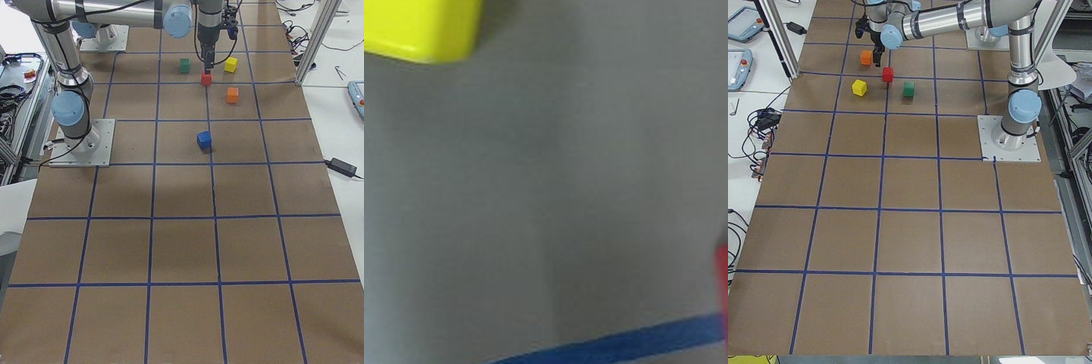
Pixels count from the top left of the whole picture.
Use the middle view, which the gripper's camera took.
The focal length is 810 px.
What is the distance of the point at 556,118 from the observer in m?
0.280

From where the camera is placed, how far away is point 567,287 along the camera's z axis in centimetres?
29.3

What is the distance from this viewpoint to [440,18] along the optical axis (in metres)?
0.226

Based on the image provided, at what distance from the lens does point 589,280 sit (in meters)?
0.292

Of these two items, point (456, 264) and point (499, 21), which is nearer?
point (499, 21)

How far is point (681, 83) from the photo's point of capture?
0.274 meters

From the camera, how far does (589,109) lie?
279 millimetres

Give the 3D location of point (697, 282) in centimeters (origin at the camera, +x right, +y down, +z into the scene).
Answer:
(5.3, 3.6, 28.8)

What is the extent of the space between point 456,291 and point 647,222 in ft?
0.229

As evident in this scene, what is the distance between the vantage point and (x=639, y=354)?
0.295 m

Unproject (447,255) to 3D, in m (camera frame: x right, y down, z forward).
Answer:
(-0.033, 0.025, 0.294)

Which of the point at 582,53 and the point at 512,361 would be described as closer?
the point at 582,53

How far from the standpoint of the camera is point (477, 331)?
29.8cm

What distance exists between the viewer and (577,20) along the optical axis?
27.2 cm

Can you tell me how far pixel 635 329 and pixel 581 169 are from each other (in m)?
0.060

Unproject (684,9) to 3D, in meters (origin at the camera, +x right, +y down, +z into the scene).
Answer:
(0.046, -0.058, 0.269)

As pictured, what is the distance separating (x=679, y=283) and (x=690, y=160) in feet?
0.145

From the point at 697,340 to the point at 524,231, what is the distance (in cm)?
7.2

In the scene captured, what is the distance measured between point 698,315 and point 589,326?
38 millimetres

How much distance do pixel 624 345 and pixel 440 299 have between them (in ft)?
0.216
